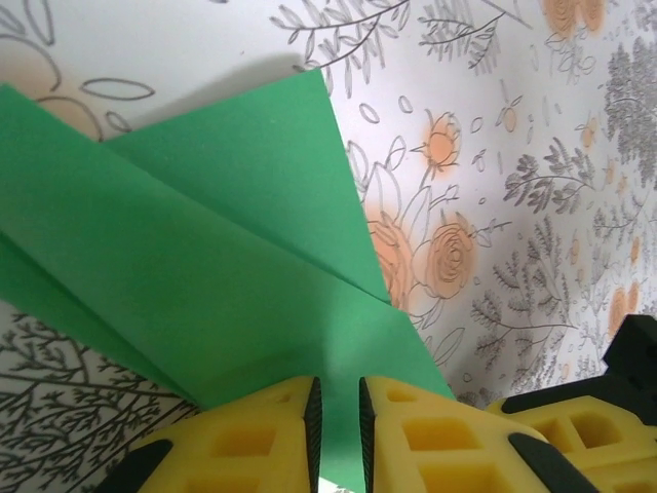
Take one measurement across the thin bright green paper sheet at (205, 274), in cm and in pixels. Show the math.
Physical size ≈ 3.3 cm
Edges: (153, 369), (239, 215)
Size in the image = √((239 − 153)² + (369 − 215)²) = 176 px
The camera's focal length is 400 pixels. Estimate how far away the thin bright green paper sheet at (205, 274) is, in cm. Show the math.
Depth = focal length × physical size / size in the image = 400 × 3.3 / 176 = 7.5 cm
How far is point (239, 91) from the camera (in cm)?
8.2
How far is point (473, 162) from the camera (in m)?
0.142
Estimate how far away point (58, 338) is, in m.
0.065
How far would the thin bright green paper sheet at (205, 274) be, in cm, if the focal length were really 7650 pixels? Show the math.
Depth = focal length × physical size / size in the image = 7650 × 3.3 / 176 = 143.4 cm
